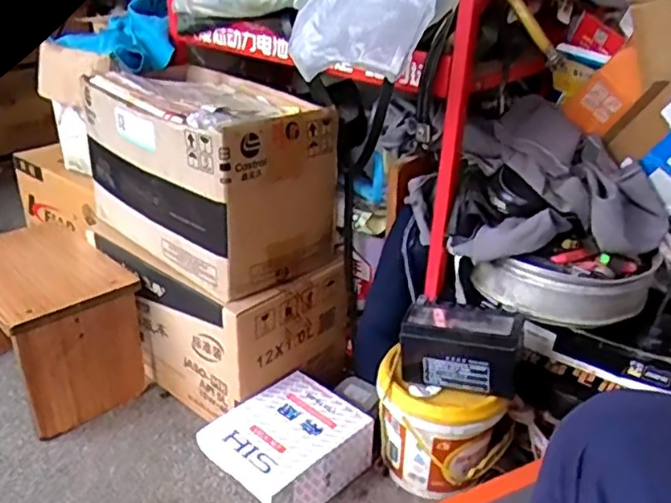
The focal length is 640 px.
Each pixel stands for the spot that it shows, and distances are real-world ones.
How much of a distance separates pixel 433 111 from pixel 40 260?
649 millimetres

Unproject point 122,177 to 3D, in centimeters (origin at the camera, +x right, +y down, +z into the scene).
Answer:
(-32.2, -11.1, 97.0)

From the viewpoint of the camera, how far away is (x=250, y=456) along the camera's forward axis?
838 millimetres

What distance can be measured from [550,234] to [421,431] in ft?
1.000

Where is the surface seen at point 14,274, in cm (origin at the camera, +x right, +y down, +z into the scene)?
(-48.6, 3.5, 97.0)

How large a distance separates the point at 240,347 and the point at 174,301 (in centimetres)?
14.0

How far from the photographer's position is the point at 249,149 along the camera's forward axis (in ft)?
2.653

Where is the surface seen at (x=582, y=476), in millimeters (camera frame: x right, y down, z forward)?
(147, 135, 383)

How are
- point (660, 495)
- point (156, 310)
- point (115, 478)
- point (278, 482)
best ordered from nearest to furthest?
point (660, 495) < point (278, 482) < point (115, 478) < point (156, 310)

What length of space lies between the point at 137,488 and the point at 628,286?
2.357 ft

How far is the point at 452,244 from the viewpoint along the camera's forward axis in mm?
873

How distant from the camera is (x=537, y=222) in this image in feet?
2.723

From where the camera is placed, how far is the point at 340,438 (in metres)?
0.867

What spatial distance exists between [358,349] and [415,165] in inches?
12.45

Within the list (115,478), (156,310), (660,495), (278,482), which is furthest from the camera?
(156,310)

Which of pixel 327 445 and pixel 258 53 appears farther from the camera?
pixel 258 53

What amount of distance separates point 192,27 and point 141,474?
696mm

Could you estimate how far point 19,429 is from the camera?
981 mm

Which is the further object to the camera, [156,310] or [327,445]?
[156,310]

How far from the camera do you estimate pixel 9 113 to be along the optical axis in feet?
5.990

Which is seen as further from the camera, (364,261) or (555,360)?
(364,261)

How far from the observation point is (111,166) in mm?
992

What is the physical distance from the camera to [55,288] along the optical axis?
3.083 ft
